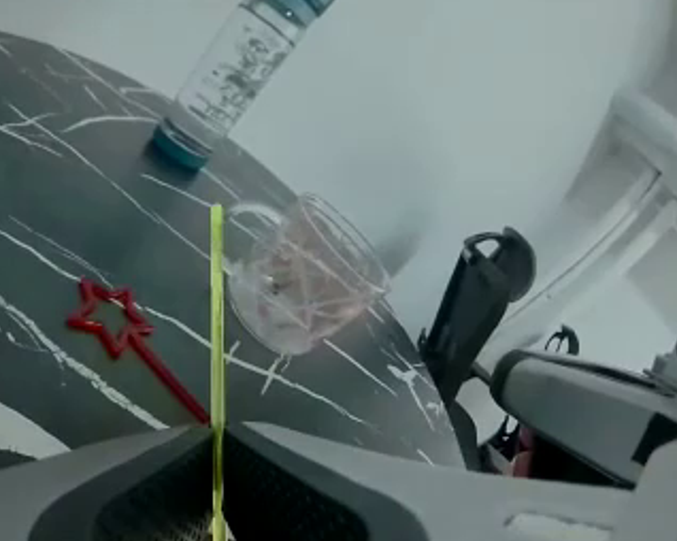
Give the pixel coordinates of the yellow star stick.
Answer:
[218,333]

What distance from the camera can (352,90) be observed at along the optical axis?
73.6 cm

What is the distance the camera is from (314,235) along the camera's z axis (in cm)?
19.4

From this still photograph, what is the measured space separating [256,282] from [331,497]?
16.1cm

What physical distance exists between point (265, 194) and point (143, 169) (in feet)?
0.712

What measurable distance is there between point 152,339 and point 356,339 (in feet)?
0.818

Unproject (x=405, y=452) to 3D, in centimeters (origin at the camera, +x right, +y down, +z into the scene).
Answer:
(6.9, 16.4, 28.9)

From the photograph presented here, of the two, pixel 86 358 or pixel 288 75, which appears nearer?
pixel 86 358

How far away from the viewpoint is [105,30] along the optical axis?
35.6 cm

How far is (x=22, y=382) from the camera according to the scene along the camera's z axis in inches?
3.02

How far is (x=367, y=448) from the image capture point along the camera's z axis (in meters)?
0.241

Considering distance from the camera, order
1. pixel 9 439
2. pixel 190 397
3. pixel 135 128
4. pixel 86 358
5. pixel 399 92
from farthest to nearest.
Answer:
1. pixel 399 92
2. pixel 135 128
3. pixel 190 397
4. pixel 86 358
5. pixel 9 439

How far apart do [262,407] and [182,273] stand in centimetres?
10.2

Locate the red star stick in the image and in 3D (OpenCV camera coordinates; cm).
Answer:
(111,320), at (-10.8, 2.6, 12.8)

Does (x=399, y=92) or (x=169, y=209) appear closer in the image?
(x=169, y=209)

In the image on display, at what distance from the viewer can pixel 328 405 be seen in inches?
9.34

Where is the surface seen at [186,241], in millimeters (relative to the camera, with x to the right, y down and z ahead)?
(-113, -22, 223)

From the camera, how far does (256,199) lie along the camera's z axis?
1.334ft

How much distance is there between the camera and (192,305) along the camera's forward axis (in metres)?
0.185
